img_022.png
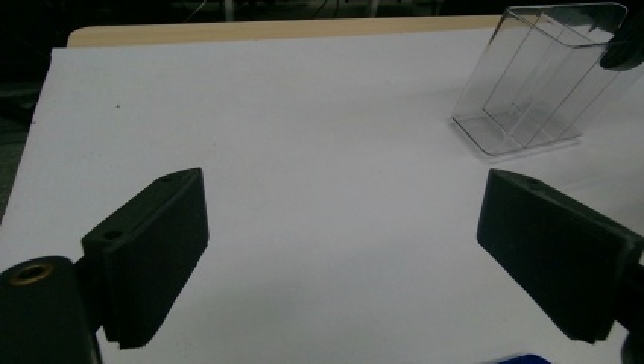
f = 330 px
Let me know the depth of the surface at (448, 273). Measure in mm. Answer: 212 mm
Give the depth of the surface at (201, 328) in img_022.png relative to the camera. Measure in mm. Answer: 172 mm
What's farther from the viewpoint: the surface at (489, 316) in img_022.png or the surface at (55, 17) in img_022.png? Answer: the surface at (55, 17) in img_022.png
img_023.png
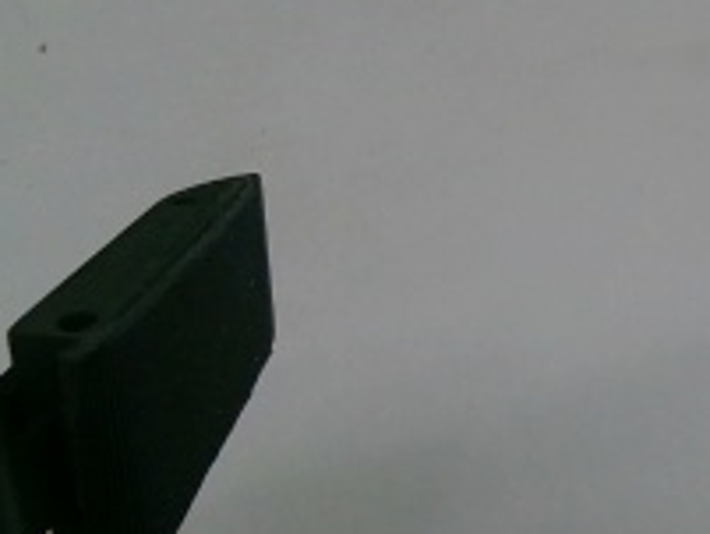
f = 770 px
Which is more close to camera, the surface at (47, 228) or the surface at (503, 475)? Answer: the surface at (503, 475)
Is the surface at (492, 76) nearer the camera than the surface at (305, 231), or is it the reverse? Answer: the surface at (305, 231)
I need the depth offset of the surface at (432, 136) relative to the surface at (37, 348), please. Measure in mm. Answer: 200 mm
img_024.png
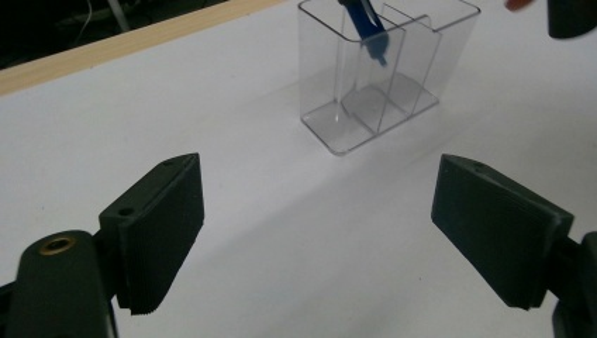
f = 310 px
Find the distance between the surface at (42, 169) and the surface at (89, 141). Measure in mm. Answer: 40 mm
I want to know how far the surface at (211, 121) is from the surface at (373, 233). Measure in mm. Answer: 173 mm
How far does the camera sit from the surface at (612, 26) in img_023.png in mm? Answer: 314 mm
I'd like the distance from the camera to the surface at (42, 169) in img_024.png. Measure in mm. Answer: 250 mm
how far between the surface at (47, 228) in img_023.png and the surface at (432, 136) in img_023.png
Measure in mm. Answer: 125 mm
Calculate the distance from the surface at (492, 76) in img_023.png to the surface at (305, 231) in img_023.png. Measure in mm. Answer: 104 mm
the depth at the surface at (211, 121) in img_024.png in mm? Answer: 281 mm
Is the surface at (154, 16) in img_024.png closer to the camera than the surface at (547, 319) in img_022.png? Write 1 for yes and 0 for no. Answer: 0
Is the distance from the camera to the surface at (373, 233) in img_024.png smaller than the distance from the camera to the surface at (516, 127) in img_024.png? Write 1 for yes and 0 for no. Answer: 1
